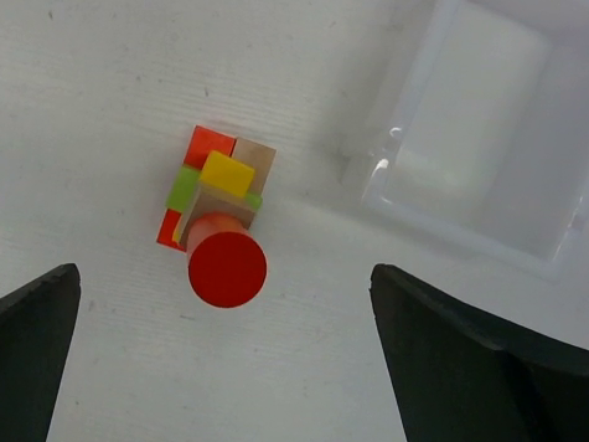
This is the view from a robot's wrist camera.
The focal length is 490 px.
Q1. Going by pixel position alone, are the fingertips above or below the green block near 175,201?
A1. Below.

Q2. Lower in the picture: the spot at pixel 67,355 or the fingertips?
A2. The spot at pixel 67,355.

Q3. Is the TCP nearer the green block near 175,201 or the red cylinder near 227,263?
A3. The red cylinder.

